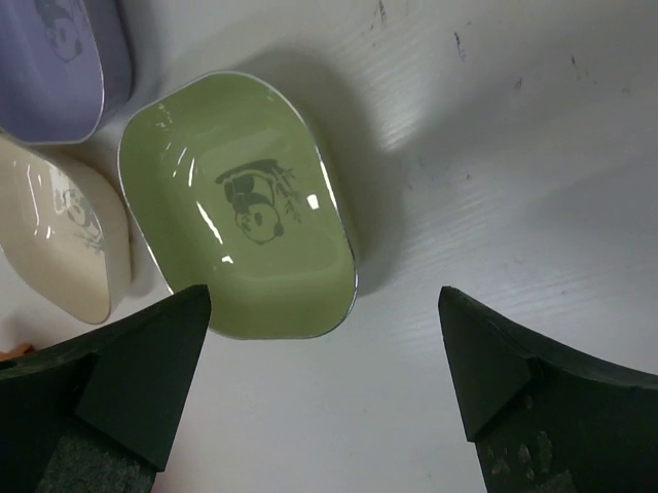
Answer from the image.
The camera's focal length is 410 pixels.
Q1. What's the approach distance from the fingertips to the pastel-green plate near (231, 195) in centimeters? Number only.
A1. 10

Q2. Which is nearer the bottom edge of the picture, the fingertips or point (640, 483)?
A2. point (640, 483)

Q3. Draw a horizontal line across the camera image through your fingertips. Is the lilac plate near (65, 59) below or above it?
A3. above

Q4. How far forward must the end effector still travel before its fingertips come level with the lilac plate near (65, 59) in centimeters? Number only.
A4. 18

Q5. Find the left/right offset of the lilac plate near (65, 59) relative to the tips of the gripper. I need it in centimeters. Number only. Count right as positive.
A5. -18

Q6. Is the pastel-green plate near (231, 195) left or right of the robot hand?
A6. left

